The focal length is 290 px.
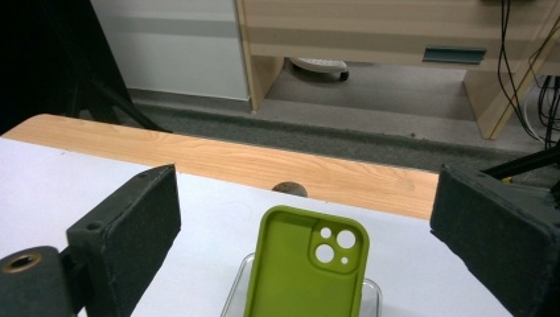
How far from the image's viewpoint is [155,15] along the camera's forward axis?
1.367 metres

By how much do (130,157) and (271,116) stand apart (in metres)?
1.171

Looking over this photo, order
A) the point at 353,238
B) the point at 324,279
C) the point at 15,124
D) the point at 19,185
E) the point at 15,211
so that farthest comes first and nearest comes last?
the point at 15,124 → the point at 19,185 → the point at 15,211 → the point at 353,238 → the point at 324,279

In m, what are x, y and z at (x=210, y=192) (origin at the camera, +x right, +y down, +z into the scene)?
(-0.086, 0.043, 0.361)

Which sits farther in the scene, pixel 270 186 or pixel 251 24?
pixel 251 24

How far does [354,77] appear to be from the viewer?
185.3 cm

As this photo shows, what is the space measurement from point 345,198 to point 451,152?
3.827ft

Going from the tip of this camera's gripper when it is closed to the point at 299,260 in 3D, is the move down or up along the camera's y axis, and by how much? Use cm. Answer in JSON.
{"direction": "down", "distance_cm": 6.7}

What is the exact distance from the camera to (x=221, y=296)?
26.6 centimetres

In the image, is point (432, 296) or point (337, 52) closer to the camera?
point (432, 296)

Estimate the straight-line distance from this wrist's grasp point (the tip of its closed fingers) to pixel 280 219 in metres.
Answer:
0.104

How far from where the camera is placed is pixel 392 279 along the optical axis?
0.878 ft

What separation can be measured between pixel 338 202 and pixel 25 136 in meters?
0.563

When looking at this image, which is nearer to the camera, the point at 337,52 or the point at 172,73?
the point at 337,52

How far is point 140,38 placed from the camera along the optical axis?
4.862 feet

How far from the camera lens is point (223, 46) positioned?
1.381 meters

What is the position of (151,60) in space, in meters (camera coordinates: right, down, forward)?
(-0.696, -0.533, 1.554)

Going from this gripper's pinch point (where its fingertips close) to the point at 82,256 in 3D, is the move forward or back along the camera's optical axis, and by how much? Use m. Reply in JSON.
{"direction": "back", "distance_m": 0.054}

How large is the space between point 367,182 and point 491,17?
3.456 feet

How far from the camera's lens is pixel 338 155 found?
4.371ft

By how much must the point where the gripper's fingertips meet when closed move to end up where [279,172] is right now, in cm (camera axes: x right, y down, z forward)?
(-0.8, 1.4, 29.7)

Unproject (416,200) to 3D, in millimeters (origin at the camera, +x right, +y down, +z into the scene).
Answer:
(172, 53, 357)

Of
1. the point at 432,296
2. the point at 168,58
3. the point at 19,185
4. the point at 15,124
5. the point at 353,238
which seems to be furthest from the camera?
the point at 168,58

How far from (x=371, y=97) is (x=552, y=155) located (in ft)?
2.912

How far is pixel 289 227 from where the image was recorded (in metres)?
0.208

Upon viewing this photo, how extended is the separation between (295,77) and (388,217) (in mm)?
1693

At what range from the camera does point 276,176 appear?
40.4 centimetres
